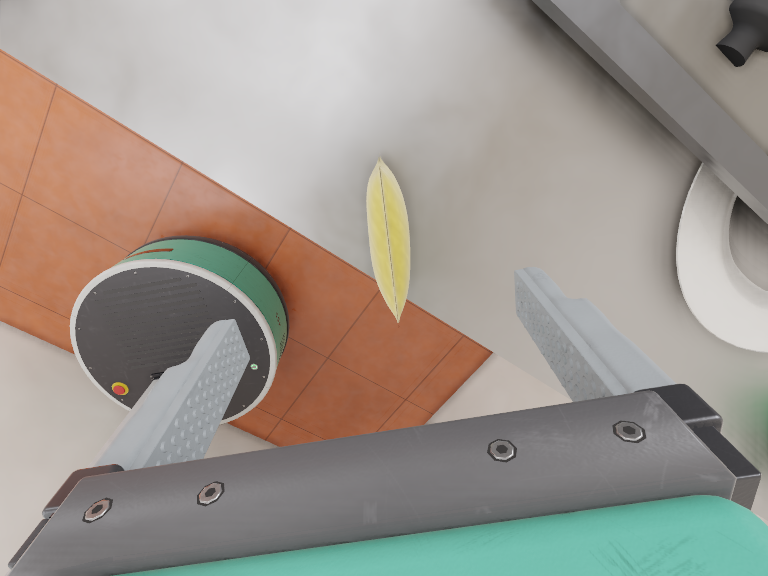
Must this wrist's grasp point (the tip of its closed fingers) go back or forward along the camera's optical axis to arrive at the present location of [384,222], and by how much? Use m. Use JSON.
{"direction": "forward", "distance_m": 0.088}

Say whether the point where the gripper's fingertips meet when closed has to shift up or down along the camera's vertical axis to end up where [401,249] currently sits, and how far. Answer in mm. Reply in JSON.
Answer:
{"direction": "up", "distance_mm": 36}

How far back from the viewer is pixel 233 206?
126.5 centimetres

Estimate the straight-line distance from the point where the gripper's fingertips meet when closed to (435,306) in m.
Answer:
0.192

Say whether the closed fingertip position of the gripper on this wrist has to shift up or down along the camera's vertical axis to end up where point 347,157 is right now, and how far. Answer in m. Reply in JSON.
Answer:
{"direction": "up", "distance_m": 0.105}

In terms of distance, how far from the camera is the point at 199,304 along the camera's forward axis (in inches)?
43.67

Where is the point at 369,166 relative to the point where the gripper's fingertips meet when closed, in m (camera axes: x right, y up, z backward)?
(-0.007, 0.100, -0.134)

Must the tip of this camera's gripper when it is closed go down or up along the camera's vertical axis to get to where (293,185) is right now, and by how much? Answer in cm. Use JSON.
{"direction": "up", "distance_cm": 8.7}

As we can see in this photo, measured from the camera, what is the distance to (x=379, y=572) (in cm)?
5.3

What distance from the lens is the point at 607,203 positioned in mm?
314

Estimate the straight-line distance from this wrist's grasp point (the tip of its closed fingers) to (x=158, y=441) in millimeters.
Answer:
86

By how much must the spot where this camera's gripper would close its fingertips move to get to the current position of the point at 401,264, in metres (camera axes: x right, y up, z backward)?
(0.015, 0.027, -0.107)

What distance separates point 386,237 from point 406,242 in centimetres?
2.1

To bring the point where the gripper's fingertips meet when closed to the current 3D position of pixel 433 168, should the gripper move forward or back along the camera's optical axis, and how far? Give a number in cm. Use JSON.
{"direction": "forward", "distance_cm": 13.5}

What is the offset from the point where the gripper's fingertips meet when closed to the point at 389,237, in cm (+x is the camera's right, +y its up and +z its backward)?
(0.7, 4.3, -9.2)

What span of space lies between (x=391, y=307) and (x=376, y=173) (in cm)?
9.1

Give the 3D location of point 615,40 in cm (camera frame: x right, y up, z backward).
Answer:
(12.7, 13.6, -22.4)

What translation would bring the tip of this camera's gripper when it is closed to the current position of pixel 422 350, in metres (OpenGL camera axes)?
(0.146, -0.221, -1.351)

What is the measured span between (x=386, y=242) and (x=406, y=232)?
0.020m

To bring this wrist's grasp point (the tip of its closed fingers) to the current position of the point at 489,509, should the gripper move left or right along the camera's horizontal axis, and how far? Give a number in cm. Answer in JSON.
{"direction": "right", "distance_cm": 1.8}
